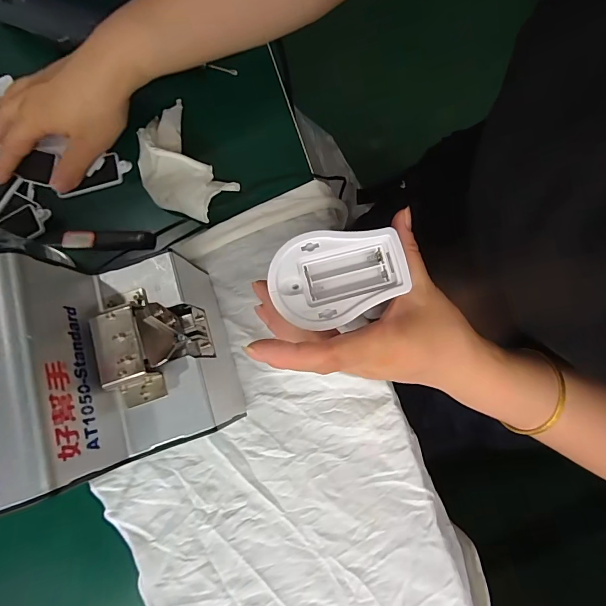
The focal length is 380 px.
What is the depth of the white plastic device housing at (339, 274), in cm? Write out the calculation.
Endpoints: (266, 281), (412, 281)
Actual size ≈ 9.6 cm
Apparent size = 412 - 266 = 146 px
Distance from the camera = focal length · actual size / apparent size = 380 · 9.6 / 146 = 25.0 cm
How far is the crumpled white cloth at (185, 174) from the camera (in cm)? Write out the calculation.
Endpoints: (140, 128), (208, 223)
Actual size ≈ 10.6 cm
Apparent size = √((208 - 140)² + (223 - 128)²) = 117 px
Distance from the camera = focal length · actual size / apparent size = 380 · 10.6 / 117 = 34.4 cm
